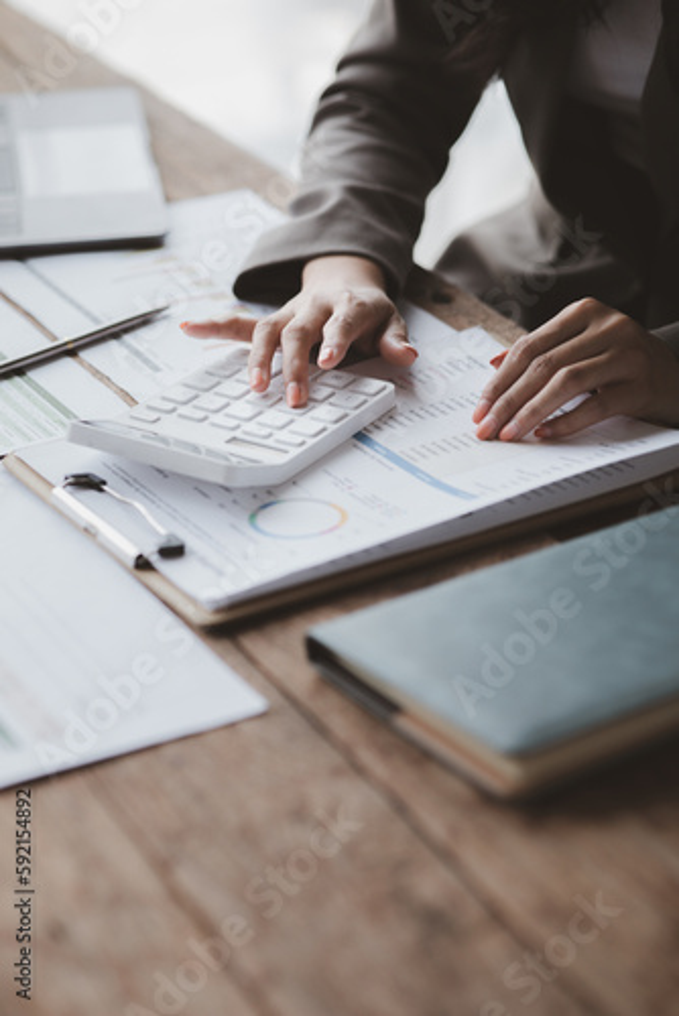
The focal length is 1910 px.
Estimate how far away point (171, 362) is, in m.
1.240
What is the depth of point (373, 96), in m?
1.458
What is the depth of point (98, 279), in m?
1.374
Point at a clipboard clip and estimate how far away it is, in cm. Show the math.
Pixel: (106, 529)
Opposite edges: (57, 486), (179, 555)
Size in the image = √((179 - 57)² + (555 - 486)²) = 140 px
Physical size ≈ 7.6 cm
Distance = focal length × physical size / size in the image = 1910 × 7.6 / 140 = 103.7 cm
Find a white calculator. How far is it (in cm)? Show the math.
Pixel: (240, 425)
Opposite edges: (70, 437), (391, 405)
Size in the image = √((391 - 70)² + (437 - 405)²) = 323 px
Physical size ≈ 18.8 cm
Distance = focal length × physical size / size in the image = 1910 × 18.8 / 323 = 111.2 cm
